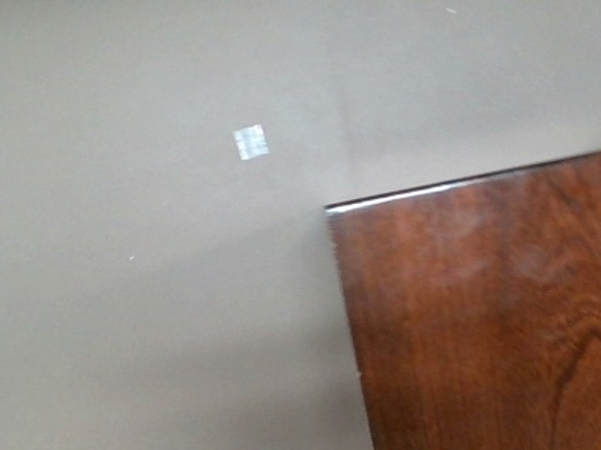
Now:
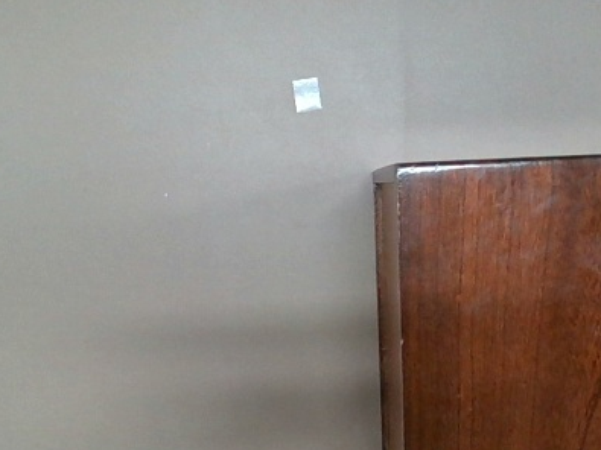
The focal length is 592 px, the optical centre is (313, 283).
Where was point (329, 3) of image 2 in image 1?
[258, 53]
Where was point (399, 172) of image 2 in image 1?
[328, 213]
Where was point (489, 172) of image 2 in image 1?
[415, 200]
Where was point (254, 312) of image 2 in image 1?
[234, 357]
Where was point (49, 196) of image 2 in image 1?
[21, 276]
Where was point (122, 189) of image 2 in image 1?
[89, 258]
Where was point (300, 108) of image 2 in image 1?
[246, 156]
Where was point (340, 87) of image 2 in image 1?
[280, 130]
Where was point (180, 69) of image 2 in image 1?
[126, 137]
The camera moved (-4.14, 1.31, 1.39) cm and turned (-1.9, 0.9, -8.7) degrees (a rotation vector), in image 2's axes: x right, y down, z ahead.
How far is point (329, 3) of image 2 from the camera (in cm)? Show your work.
Same point in image 1: (258, 53)
Lens distortion: small
Without the rotation = (258, 53) rotated by (1.9, -0.9, 8.7) degrees = (285, 23)
Disparity in x = 285 − 329 = -44 px
Pixels from centre = 285 − 313 = -28 px
Depth = (focal length × move right − pixels from centre × move ahead) ÷ disparity = (592 × (-4.14) − (-28) × 1.39) ÷ (-44) = (-2450.88 − (-38.92)) ÷ (-44) = -2411.96 ÷ (-44) = 54.8 cm
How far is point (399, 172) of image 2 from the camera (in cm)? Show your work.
Same point in image 1: (328, 213)
Lens distortion: small
Without the rotation = (328, 213) rotated by (1.9, -0.9, 8.7) degrees = (331, 196)
Disparity in x = 331 − 399 = -68 px
Pixels from centre = 331 − 313 = 18 px
Depth = (focal length × move right − pixels from centre × move ahead) ÷ disparity = (592 × (-4.14) − 18 × 1.39) ÷ (-68) = (-2450.88 − 25.02) ÷ (-68) = -2475.9 ÷ (-68) = 36.4 cm
